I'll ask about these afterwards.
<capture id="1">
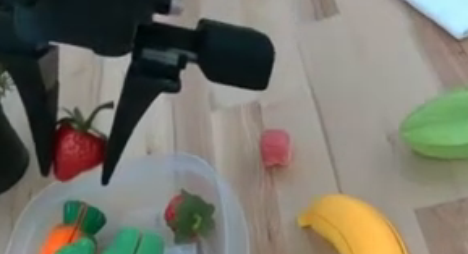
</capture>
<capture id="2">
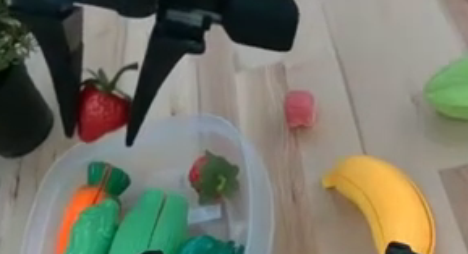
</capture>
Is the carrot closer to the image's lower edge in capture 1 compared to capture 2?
yes

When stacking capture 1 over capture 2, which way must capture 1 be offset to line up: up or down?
up

